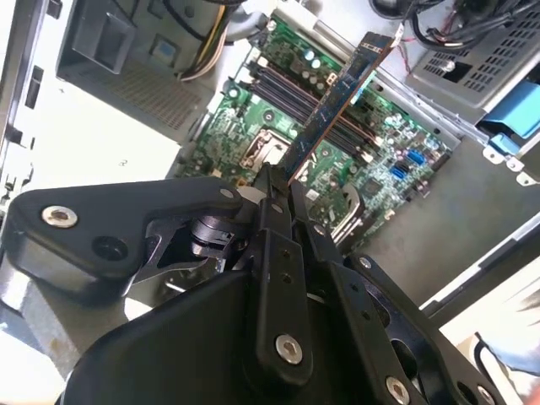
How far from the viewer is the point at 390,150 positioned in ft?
1.21

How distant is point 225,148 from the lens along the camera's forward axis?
371 millimetres

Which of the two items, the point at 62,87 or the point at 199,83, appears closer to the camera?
the point at 62,87

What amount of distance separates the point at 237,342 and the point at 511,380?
130.5cm

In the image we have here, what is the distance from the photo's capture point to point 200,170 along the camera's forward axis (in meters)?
0.39

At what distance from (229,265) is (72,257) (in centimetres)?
5.4

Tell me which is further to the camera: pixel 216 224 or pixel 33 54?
pixel 33 54

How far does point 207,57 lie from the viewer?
31.8cm

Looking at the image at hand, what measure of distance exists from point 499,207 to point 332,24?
0.23 metres

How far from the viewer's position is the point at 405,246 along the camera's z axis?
1.212ft

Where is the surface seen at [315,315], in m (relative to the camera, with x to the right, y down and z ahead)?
(0.012, 0.029, 0.086)

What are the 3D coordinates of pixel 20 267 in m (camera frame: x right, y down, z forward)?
(-0.048, 0.013, 0.064)

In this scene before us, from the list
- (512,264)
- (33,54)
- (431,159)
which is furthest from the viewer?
(431,159)

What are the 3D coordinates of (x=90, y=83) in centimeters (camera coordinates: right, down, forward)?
(-11.4, -7.6, 21.2)

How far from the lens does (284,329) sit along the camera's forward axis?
0.220ft

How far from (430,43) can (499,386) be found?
1251 millimetres

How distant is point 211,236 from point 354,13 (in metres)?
0.30

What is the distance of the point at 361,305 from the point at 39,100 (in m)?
0.21

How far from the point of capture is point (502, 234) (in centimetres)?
27.1

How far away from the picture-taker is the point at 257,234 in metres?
0.10

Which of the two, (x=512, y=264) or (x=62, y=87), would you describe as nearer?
(x=62, y=87)

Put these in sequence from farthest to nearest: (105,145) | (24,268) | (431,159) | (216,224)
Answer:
(431,159)
(105,145)
(216,224)
(24,268)

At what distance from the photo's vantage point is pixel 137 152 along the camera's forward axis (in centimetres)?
22.1
